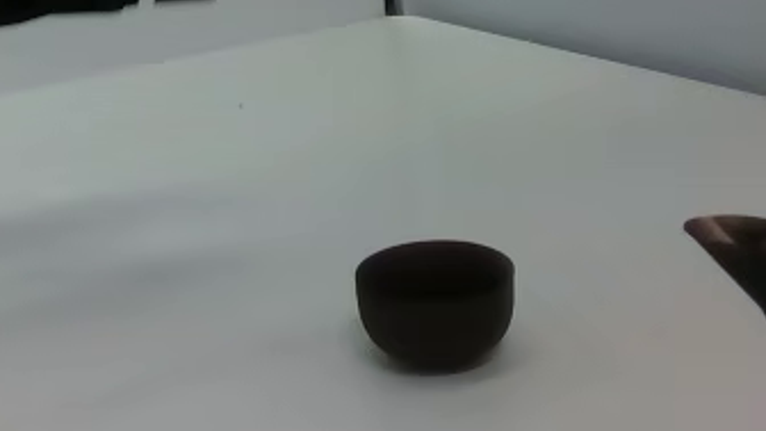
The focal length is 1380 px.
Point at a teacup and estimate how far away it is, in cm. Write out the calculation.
Location: (436, 304)
Edges: (359, 306), (511, 306)
Span in pixels = 511 - 359 = 152 px
Actual span ≈ 4.8 cm
Distance from the camera = focal length × actual span / span in pixels = 1380 × 4.8 / 152 = 43.6 cm
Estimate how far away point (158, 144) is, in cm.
72.7
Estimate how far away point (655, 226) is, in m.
0.548
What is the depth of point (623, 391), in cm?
42.1
